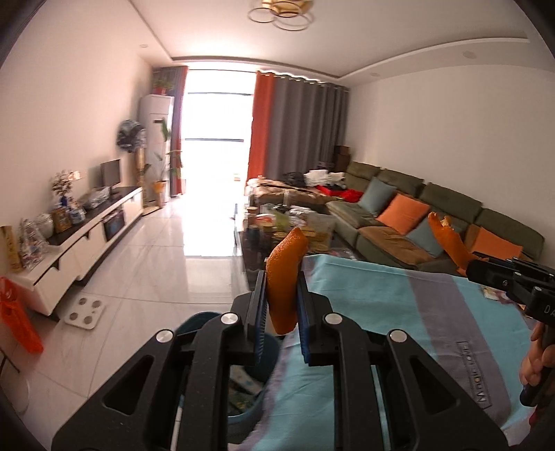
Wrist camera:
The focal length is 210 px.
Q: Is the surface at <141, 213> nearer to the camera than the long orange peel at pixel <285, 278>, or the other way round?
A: The long orange peel at pixel <285, 278>
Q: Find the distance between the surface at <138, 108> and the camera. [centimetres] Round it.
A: 230 cm
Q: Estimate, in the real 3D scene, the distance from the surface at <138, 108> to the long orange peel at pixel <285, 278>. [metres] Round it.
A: 3.53 m
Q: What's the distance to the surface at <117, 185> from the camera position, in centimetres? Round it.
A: 207 cm
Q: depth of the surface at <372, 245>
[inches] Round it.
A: 64 in
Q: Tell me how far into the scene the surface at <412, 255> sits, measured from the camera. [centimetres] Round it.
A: 130 cm
